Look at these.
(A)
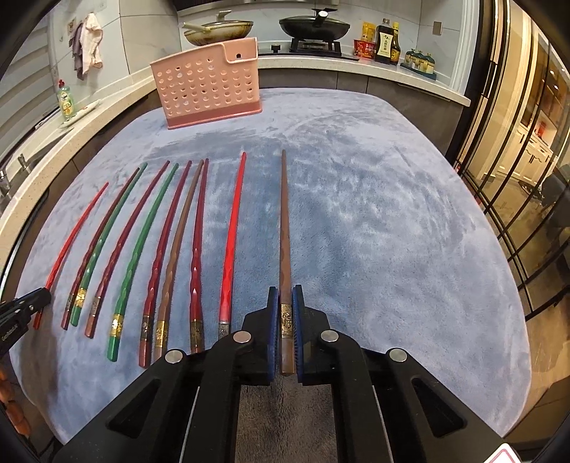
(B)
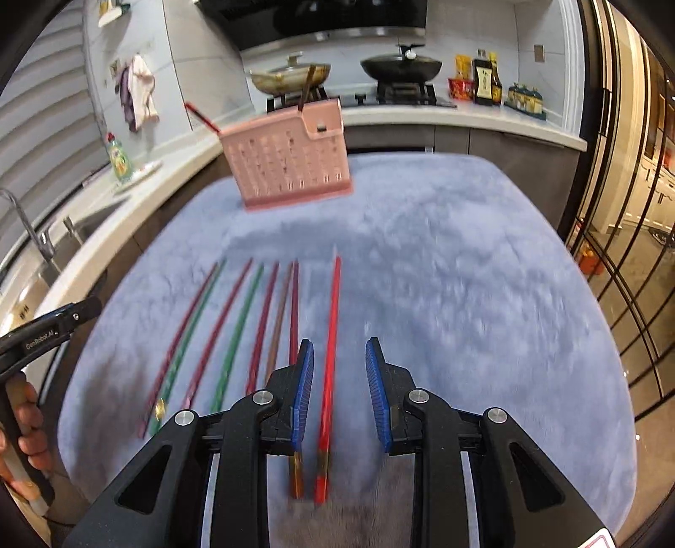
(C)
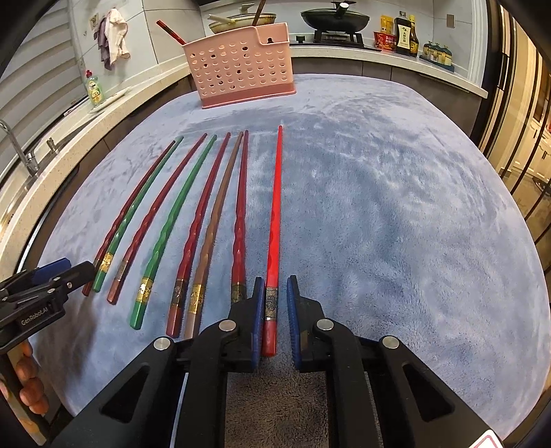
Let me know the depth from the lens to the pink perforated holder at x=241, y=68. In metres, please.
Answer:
0.285 meters
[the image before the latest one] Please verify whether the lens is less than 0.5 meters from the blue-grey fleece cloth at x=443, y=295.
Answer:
yes
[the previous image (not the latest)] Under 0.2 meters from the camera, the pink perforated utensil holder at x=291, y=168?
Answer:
no
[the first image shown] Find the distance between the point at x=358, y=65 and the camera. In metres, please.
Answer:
0.575 meters
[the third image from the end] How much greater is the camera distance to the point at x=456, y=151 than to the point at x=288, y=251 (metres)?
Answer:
0.674 meters
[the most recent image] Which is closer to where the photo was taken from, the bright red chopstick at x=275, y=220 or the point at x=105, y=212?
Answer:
the bright red chopstick at x=275, y=220
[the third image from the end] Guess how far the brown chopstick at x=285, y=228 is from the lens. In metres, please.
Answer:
0.178 meters
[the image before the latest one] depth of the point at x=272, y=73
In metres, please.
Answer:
0.694 meters
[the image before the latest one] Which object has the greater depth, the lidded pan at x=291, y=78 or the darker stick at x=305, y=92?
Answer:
the lidded pan
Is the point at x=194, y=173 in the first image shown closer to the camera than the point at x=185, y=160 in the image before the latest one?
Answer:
yes
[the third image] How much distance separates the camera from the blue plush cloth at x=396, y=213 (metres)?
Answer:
0.144 meters
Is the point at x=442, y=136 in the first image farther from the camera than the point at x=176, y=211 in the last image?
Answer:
yes
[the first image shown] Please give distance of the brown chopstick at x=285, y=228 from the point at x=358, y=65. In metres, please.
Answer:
0.773 meters
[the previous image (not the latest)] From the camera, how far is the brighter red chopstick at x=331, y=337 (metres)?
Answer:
0.219 meters
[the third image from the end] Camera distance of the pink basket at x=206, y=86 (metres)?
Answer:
0.284 meters
